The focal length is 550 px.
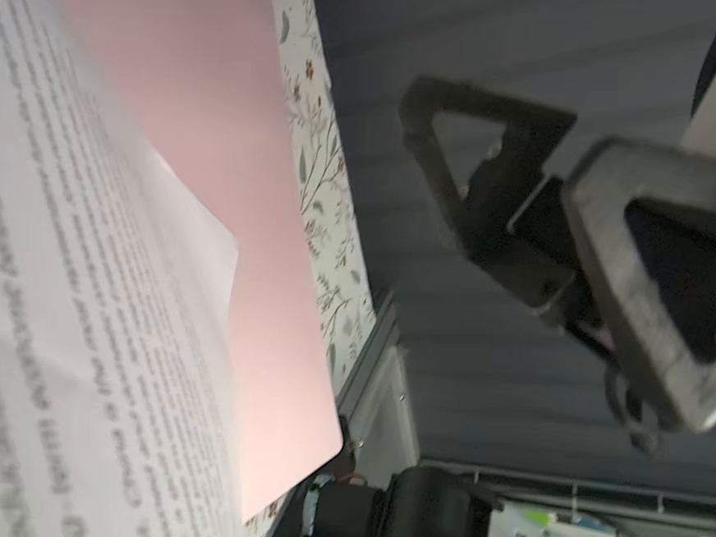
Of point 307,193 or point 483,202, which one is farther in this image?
point 307,193

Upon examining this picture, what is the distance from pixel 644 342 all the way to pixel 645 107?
47.2 centimetres

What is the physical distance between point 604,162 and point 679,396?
0.065 meters

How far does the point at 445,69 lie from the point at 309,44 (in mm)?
149

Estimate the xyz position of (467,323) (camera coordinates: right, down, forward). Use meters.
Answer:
(0.126, 0.068, 0.734)

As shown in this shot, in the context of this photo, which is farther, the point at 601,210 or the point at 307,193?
the point at 307,193

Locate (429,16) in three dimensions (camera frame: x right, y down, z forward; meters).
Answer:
(0.057, -0.221, 0.597)

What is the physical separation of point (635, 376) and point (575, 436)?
0.641 metres

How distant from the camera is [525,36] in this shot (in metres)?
0.585

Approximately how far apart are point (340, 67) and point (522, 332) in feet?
1.163

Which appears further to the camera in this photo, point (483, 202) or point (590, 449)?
point (590, 449)

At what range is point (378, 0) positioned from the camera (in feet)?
1.977

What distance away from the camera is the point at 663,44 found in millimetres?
563

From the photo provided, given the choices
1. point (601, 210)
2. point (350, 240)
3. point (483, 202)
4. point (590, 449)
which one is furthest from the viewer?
point (590, 449)

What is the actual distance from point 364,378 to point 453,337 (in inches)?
6.05

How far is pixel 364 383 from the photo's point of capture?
2.115 feet

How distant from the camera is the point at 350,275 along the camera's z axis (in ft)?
2.011

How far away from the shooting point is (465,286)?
71.2 cm

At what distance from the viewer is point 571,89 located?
595mm

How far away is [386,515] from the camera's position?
452mm

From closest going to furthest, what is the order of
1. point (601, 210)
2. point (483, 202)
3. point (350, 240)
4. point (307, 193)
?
1. point (601, 210)
2. point (483, 202)
3. point (307, 193)
4. point (350, 240)

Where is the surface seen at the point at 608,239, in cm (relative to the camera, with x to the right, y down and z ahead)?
(5.9, -0.5, 16.0)

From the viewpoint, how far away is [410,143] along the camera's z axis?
0.243 meters
